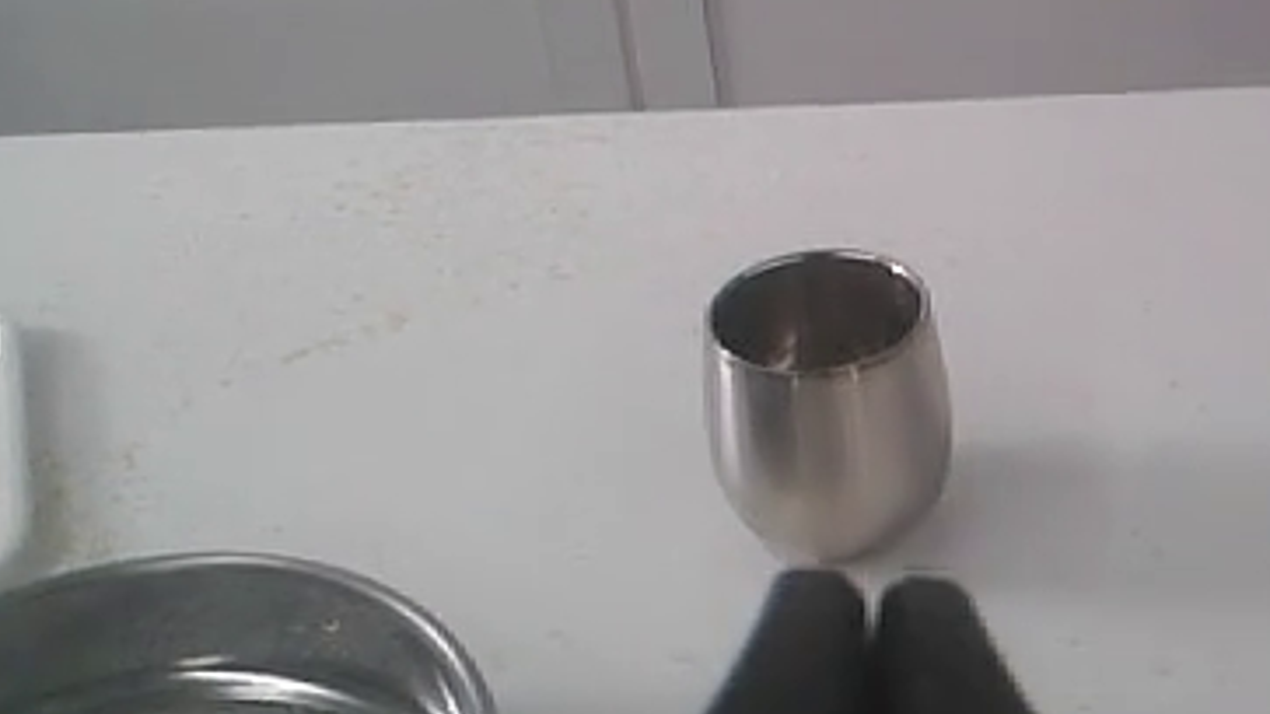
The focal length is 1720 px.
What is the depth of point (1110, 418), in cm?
57.7
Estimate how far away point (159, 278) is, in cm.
71.9
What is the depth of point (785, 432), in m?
0.493
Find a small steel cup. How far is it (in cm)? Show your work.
Pixel: (879, 397)
Endpoints: (708, 406), (949, 406)
Size in pixels = 949 − 708 = 241 px
True size ≈ 7.2 cm
Depth = focal length × true size ÷ size in pixels = 1720 × 7.2 ÷ 241 = 51.4 cm
